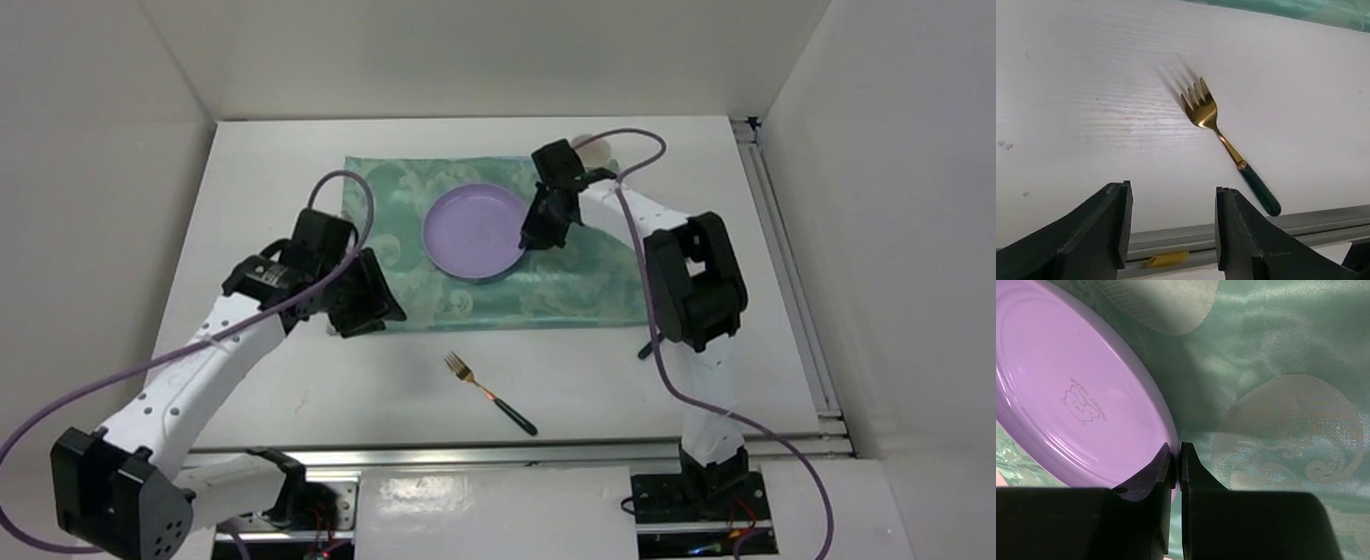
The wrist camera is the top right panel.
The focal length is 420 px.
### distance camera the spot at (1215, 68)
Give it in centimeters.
30.8 cm.

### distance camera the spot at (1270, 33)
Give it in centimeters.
31.6 cm.

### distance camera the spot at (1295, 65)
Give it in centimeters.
34.1 cm.

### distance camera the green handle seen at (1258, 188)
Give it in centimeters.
38.0 cm.

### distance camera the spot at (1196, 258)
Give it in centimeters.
39.7 cm.

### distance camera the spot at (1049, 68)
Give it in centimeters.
25.4 cm.

